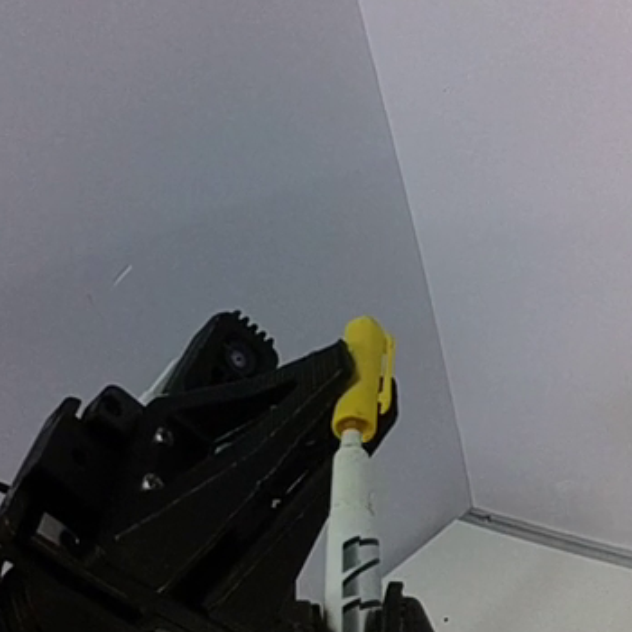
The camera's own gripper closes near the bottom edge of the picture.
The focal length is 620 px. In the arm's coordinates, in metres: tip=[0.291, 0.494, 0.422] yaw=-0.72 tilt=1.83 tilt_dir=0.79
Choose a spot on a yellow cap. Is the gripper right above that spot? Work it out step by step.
Yellow cap: pixel (365, 401)
Where the gripper would land: (364, 623)
Error right in the picture ≈ 0.004 m
Error up in the picture ≈ 0.066 m
Picture right, in the arm's axes = (cos(yaw), sin(yaw)) = (cos(-0.72), sin(-0.72)) = (0.752, -0.659)
Picture up, in the arm's axes = (-sin(yaw), cos(yaw)) = (0.659, 0.752)
Move = error right × picture right + error up × picture up = 0.004 × (0.752, -0.659) + 0.066 × (0.659, 0.752) = (0.047, 0.047) m
New position = tip + move = (0.291, 0.494) + (0.047, 0.047) = (0.338, 0.541) m
Length of the move = √(0.047² + 0.047²) = 0.066 m
Lined up (within 0.02 m)? 0.066 ≥ 0.02, so no
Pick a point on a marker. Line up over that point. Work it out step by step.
Marker: pixel (353, 542)
Where the gripper would land: (364, 623)
Error right in the picture ≈ -0.001 m
Error up in the picture ≈ 0.013 m
Picture right, in the arm's axes = (cos(yaw), sin(yaw)) = (cos(-0.72), sin(-0.72)) = (0.752, -0.659)
Picture up, in the arm's axes = (-sin(yaw), cos(yaw)) = (0.659, 0.752)
Move = error right × picture right + error up × picture up = -0.001 × (0.752, -0.659) + 0.013 × (0.659, 0.752) = (0.008, 0.010) m
New position = tip + move = (0.291, 0.494) + (0.008, 0.010) = (0.299, 0.504) m
Length of the move = √(0.008² + 0.010²) = 0.013 m
Lined up already (within 0.02 m)? 0.013 < 0.02, so yes
